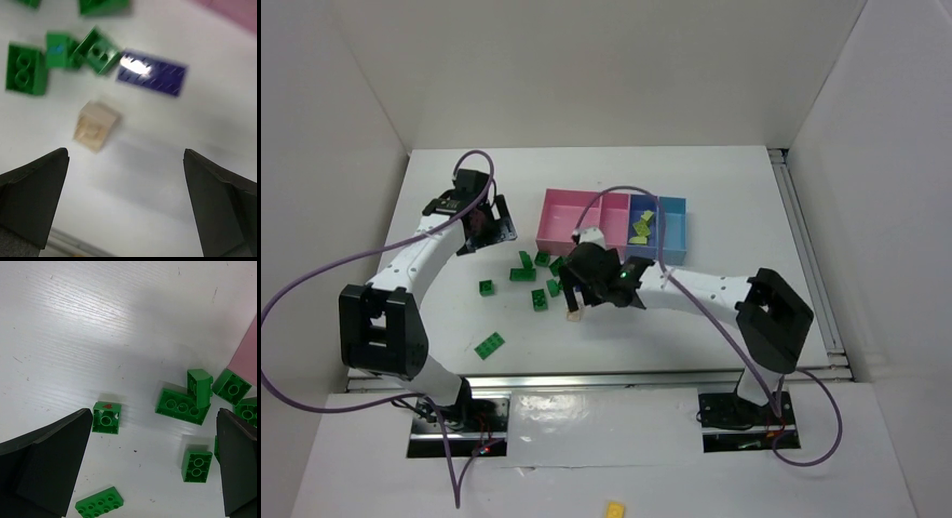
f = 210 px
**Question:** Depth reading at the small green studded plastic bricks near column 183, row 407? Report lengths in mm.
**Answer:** 262 mm

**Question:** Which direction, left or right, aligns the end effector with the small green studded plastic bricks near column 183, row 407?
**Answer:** Right

